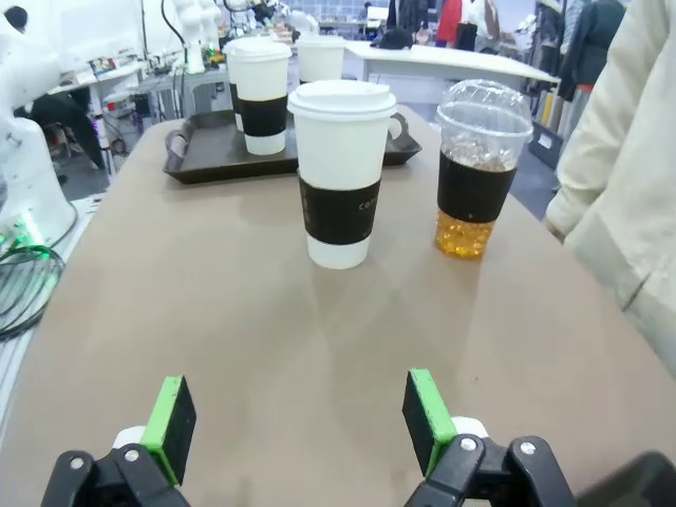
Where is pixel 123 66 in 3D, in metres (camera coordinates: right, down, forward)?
(-1.316, -1.206, 1.853)

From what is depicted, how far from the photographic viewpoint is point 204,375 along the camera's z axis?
0.27 meters

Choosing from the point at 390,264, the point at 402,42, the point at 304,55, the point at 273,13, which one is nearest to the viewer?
the point at 390,264

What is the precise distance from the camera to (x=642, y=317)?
0.32 meters

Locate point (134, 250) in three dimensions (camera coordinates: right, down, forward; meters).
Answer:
(-0.230, -0.015, 0.390)

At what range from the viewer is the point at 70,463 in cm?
6.9

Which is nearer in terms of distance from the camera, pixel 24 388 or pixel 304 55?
pixel 24 388

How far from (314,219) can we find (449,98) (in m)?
0.17

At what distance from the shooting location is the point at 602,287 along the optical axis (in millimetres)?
357

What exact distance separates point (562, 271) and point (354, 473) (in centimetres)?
31.4

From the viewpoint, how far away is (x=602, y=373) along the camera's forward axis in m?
0.27

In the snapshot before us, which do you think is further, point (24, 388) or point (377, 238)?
point (377, 238)

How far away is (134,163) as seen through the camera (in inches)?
23.08

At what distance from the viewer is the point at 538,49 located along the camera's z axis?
3.19m

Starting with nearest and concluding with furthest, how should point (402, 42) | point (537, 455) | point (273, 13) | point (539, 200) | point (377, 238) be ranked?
point (537, 455)
point (377, 238)
point (402, 42)
point (273, 13)
point (539, 200)

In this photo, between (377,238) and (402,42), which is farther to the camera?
(402,42)

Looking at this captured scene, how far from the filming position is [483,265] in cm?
38.2

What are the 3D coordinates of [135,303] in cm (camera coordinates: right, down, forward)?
(-19.2, 3.8, 32.6)

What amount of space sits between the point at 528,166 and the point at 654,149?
9.319 feet

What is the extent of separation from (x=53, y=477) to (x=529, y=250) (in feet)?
1.49

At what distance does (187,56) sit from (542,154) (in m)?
2.84

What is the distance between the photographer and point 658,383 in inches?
9.89

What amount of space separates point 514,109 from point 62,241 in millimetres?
790
